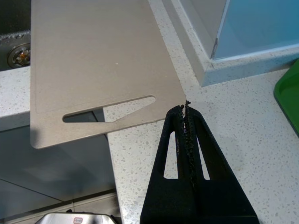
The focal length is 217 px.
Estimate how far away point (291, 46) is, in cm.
36.6
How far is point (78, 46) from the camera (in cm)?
41.6
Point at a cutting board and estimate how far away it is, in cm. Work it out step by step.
Location: (95, 59)
Opposite edges: (30, 74), (177, 74)
Apparent span = 177 − 30 = 147 px
Actual span ≈ 26.3 cm
Depth = focal length × actual span / apparent span = 217 × 26.3 / 147 = 38.8 cm
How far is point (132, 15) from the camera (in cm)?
45.2
